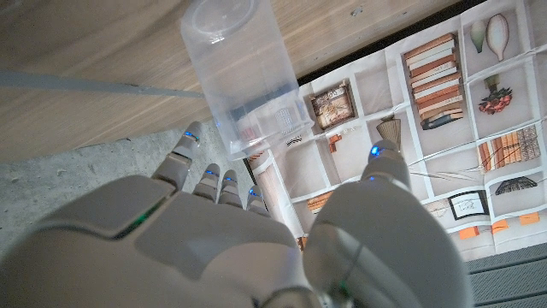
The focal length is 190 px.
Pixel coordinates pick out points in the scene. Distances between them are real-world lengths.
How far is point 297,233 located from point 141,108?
2.429 ft

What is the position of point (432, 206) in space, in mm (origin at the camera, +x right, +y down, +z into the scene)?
(614, 168, 718)

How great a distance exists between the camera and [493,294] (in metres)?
1.168

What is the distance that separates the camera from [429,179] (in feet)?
2.285

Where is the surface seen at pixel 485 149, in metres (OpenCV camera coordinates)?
(0.735, -0.029, 0.645)

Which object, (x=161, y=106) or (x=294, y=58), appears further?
(x=294, y=58)

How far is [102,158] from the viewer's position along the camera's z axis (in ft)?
1.222

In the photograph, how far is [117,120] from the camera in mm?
276

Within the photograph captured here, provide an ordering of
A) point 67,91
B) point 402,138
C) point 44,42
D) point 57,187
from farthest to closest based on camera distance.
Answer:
1. point 402,138
2. point 57,187
3. point 67,91
4. point 44,42

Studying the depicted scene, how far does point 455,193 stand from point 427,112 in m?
0.304

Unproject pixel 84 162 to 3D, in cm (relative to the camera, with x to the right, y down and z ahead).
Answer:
(-33.1, 0.7, 33.8)

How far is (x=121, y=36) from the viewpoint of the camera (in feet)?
0.394

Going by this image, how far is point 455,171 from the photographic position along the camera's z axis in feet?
2.220

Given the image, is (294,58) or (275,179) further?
(275,179)

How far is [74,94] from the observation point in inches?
6.33

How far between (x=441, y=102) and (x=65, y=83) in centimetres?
88.2

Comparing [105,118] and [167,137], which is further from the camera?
[167,137]

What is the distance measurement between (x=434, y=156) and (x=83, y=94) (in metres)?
0.909

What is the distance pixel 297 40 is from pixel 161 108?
23.6 centimetres

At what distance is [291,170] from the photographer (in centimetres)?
77.8

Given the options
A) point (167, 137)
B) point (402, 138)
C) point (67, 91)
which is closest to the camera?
point (67, 91)

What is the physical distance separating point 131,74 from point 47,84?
53 millimetres

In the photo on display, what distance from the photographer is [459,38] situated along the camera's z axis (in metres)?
0.572
